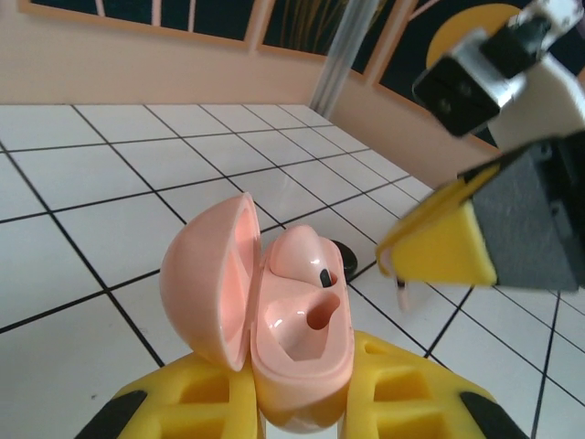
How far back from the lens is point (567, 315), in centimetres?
48.4cm.
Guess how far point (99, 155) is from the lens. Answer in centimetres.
39.9cm.
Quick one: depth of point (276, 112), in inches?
28.2in.
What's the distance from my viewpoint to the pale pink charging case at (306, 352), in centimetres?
7.2cm.
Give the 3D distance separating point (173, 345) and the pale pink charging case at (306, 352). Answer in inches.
8.2in.
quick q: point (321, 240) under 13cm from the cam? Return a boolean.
True
